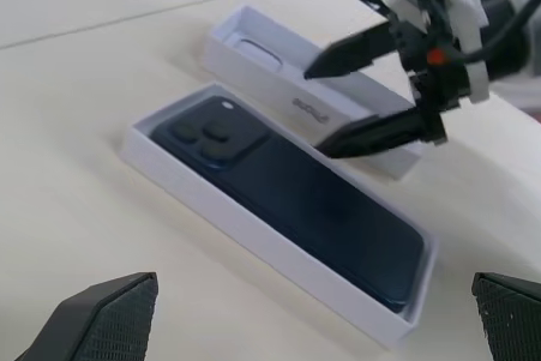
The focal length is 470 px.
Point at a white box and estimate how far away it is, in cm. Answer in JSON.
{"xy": [250, 228], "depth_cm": 23.1}
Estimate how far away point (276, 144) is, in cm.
27.0
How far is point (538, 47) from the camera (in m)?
0.265
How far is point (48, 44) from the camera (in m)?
0.277
